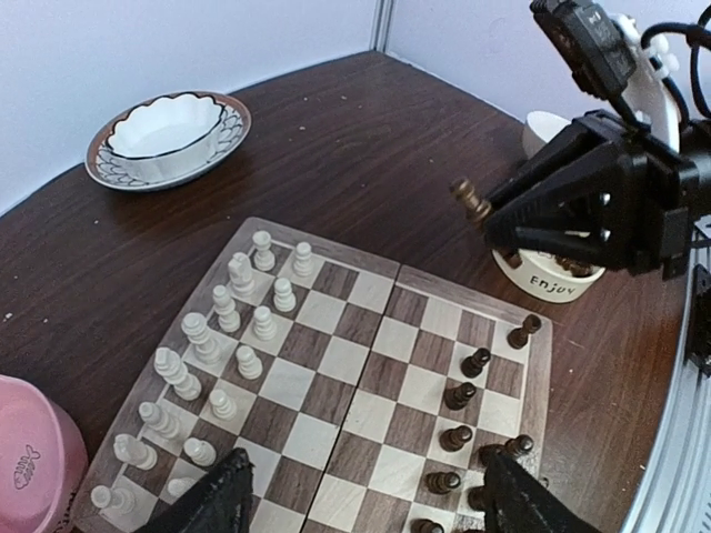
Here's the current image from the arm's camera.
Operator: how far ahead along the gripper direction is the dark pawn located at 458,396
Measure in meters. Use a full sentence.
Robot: Only counting the approach direction, the dark pawn located at 458,396 is forward of the fingertip plane by 0.115 m.
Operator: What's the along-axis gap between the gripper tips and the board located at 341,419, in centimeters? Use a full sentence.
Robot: Counting only the direction the gripper points, the board located at 341,419 is ahead of the jaw tips by 10.8 cm.
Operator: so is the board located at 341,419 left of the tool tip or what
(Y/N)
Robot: Y.
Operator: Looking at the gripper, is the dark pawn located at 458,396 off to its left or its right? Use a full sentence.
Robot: With respect to the fingers, the dark pawn located at 458,396 is located on the right.
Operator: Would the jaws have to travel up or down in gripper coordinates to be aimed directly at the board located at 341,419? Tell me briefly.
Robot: Move down.
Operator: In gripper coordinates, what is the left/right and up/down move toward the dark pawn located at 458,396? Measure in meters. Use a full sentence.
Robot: It's 0.058 m to the right and 0.079 m down in the gripper's frame.
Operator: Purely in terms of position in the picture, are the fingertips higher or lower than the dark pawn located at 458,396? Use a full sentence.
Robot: The fingertips are lower in the picture.
